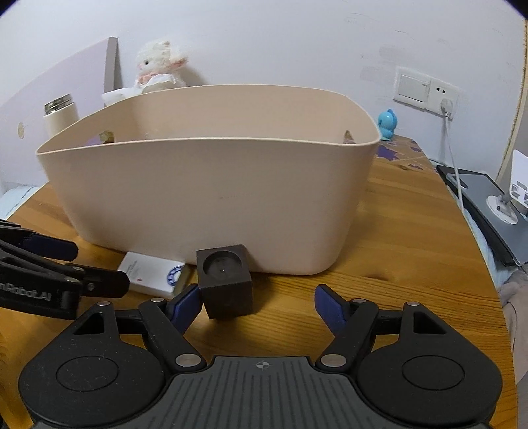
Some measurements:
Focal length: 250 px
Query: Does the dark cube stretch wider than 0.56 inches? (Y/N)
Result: Y
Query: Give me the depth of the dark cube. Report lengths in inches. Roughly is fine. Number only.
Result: 5
